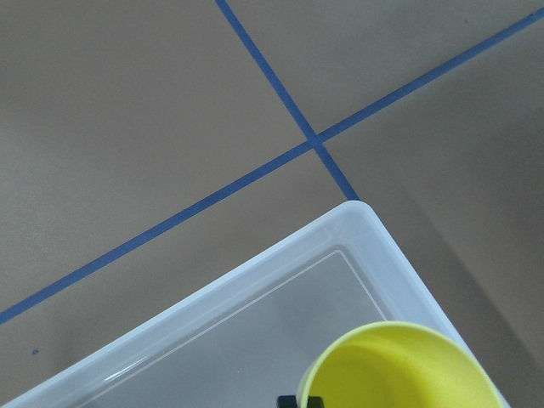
Operator: Tell me how far into the scene pixel <457, 130> sits, measured from the camera. A rough figure will do. Tell me briefly.
Robot: Roughly 0.38 m.
Operator: Estimate the distance between the camera and pixel <512, 108>. A rough figure will do. Tell me briefly.
Robot: Its depth is about 0.38 m.
Operator: Looking at this photo, what's the depth of pixel <174, 242>? A rough figure will do. Tell me briefly.
Robot: Around 0.37 m.
Operator: Find which of pixel <396, 269> and pixel <410, 138> lies farther from the camera. Tell me briefly.
Robot: I think pixel <410, 138>.
Operator: Checking: how far is pixel <254, 21> from my camera right now? A rough figure will do. Tell me briefly.
Robot: Around 0.43 m.
